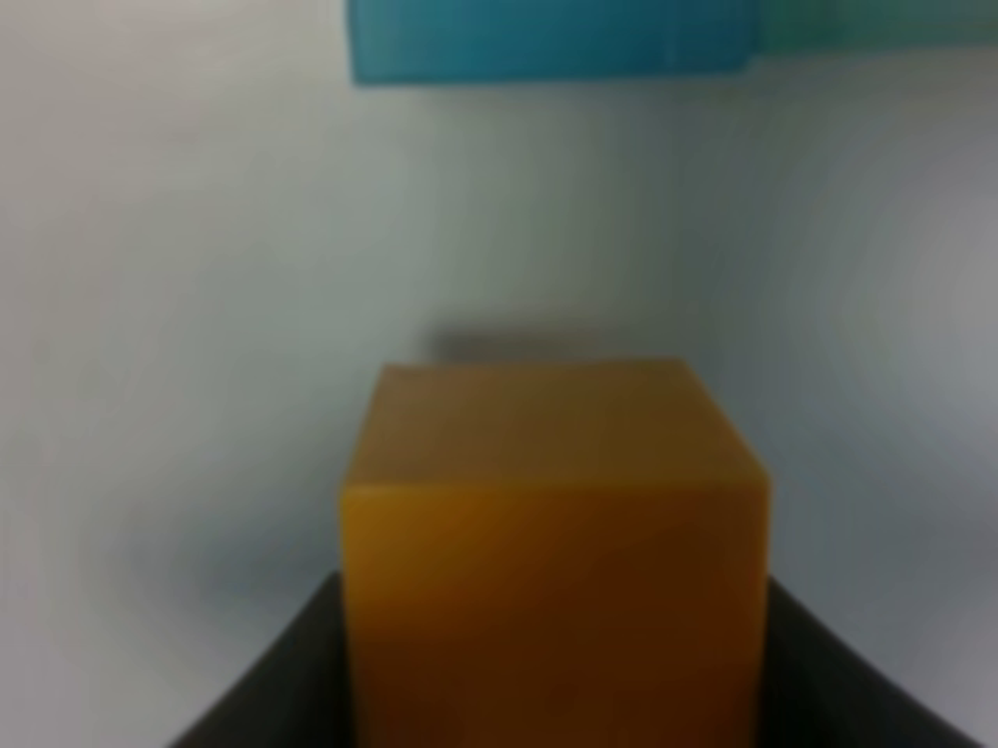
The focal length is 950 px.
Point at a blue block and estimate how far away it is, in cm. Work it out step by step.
Pixel: (403, 39)
Opposite edges: (351, 42), (755, 42)
Size in pixels = 755 - 351 = 404 px
Real size ≈ 4.3 cm
Depth = focal length · real size / size in pixels = 950 · 4.3 / 404 = 10.1 cm
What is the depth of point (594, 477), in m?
0.100
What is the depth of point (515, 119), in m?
0.137
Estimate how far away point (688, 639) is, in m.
0.102
